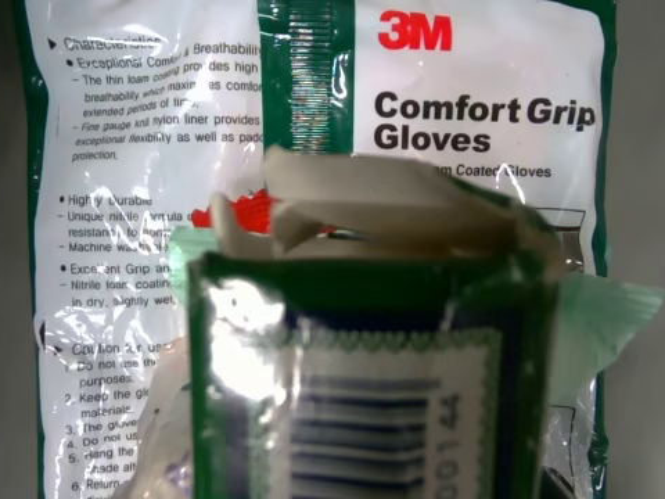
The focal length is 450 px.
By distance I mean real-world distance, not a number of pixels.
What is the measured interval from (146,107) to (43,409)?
7.4 cm

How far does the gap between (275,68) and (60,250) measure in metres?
0.063

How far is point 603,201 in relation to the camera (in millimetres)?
104

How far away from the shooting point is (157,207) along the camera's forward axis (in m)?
0.101

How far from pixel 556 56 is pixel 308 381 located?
93 millimetres

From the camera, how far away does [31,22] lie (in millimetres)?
101

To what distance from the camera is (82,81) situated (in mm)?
103

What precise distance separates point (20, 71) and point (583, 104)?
130 mm

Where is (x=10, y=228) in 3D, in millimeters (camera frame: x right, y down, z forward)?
(-77, -5, 112)

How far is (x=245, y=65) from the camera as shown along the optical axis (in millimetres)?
98

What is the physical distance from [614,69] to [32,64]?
0.136m

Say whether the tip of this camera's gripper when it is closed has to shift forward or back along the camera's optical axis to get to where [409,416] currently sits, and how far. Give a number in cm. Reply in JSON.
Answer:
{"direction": "back", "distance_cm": 4.5}

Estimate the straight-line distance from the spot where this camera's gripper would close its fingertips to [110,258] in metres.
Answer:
0.064

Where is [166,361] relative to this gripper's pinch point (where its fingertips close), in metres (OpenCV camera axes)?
(-0.043, -0.008, 0.011)

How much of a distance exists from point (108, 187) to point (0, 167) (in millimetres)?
32

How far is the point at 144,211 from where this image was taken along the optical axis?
0.332 feet

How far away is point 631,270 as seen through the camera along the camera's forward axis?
0.110 m

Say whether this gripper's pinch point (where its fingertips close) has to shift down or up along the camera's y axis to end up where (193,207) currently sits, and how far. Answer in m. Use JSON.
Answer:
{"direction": "up", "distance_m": 0.043}

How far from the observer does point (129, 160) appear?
10.1cm

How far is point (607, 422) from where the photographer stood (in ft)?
0.367

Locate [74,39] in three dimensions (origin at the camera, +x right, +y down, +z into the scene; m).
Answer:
(-0.056, -0.046, 0.101)

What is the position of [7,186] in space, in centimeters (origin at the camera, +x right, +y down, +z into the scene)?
(-7.7, -1.5, 11.1)
